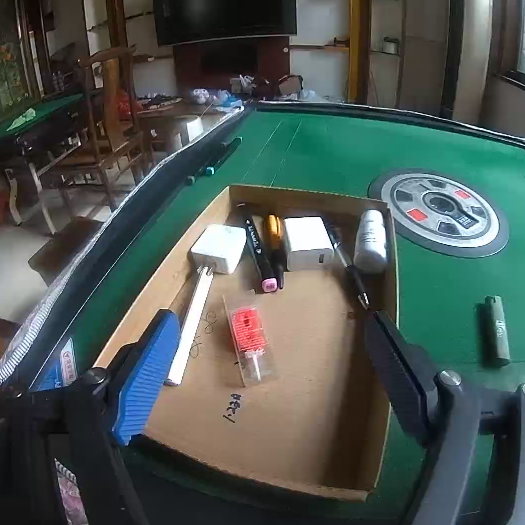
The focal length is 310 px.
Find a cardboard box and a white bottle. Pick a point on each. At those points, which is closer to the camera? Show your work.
Cardboard box: at (311, 429), depth ≈ 18.0 cm
White bottle: at (372, 240), depth ≈ 29.0 cm
Compare the depths: 18.0 < 29.0
Closer: cardboard box
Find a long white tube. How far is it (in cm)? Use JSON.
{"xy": [206, 274], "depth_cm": 29.0}
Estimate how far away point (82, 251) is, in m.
0.320
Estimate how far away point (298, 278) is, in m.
0.295
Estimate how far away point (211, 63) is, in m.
2.373
